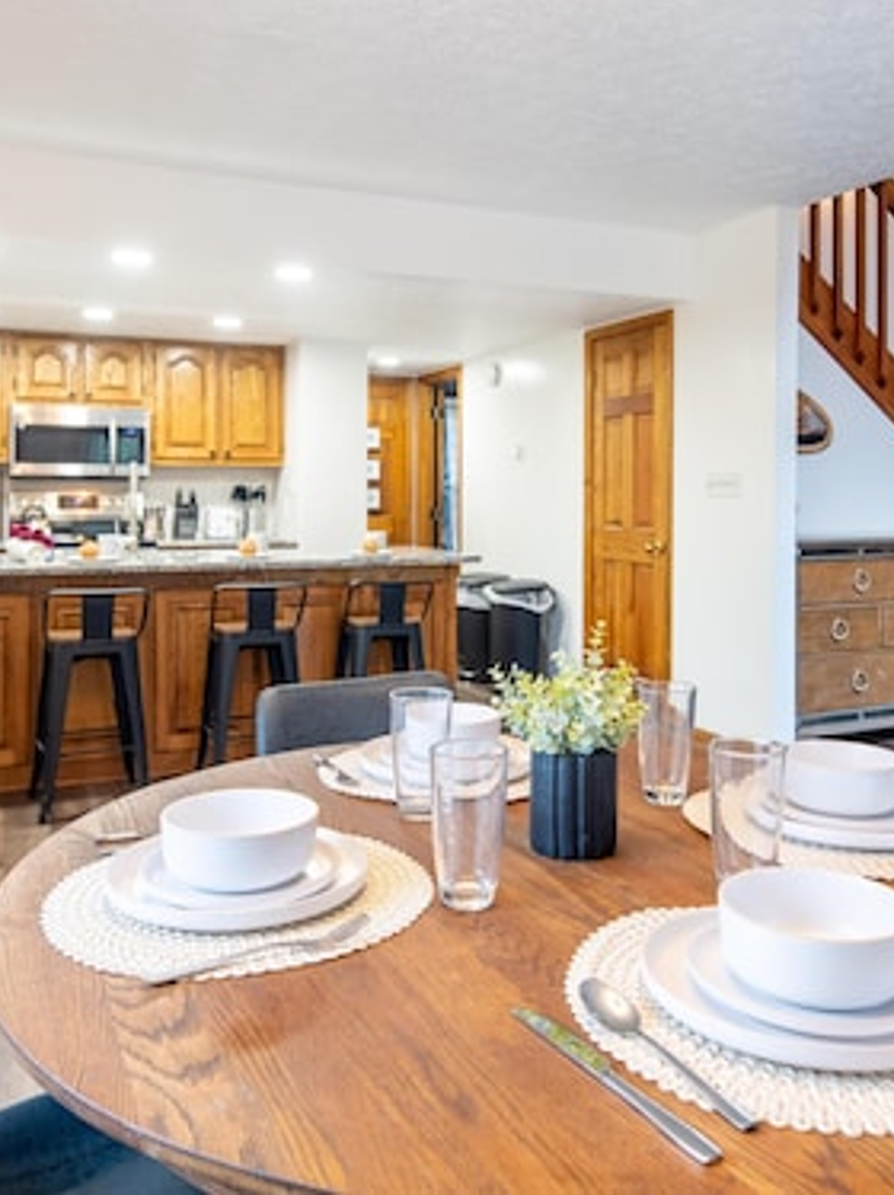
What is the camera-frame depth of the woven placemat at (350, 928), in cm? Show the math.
Edge pixels: (40, 913), (433, 896)
Real size across the view ≈ 38.9 cm
Apparent size = √((433 - 40)² + (913 - 896)²) = 393 px
Focal length ≈ 1070 px
Depth = focal length · real size / apparent size = 1070 · 38.9 / 393 = 105.9 cm
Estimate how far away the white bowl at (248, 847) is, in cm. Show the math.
Edge pixels: (160, 841), (317, 841)
Real size across the view ≈ 16.0 cm
Apparent size = 317 - 160 = 157 px
Depth = focal length · real size / apparent size = 1070 · 16.0 / 157 = 109.0 cm
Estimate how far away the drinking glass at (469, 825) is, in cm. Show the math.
Edge pixels: (469, 740), (469, 913)
Real size across the view ≈ 18.2 cm
Apparent size = 913 - 740 = 173 px
Depth = focal length · real size / apparent size = 1070 · 18.2 / 173 = 112.6 cm
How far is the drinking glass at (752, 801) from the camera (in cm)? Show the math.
Edge pixels: (729, 738), (723, 882)
Real size across the view ≈ 15.5 cm
Apparent size = √((729 - 723)² + (882 - 738)²) = 144 px
Depth = focal length · real size / apparent size = 1070 · 15.5 / 144 = 115.2 cm
